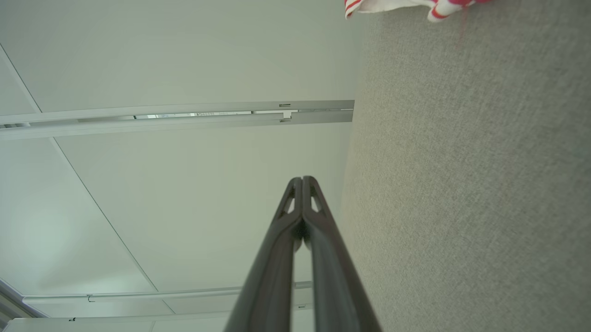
How far does the camera sit from pixel (543, 315)? A rough figure will do. Tell me briefly.

Somewhere near 11cm.

Pixel (526, 307) is how far from pixel (539, 58)? A rough figure will do. Answer in a sentence.

My estimate is 13cm.

Work out whether pixel (196, 301) or pixel (526, 307) is the more distant one. Tell me briefly.

Farther: pixel (196, 301)

From where the camera sits, does pixel (133, 123) lie nearer than pixel (108, 297)?

Yep

Give the 3D distance separating pixel (196, 301) and pixel (543, 315). A rough figure will do. Tell me briefly.

About 146cm apart.

What depth would a depth sensor at the camera report for pixel (539, 58)? A rough figure will do. Tell me briefly.

11cm from the camera.

Tell me if pixel (212, 297) is beyond 250cm from the camera.

Nope

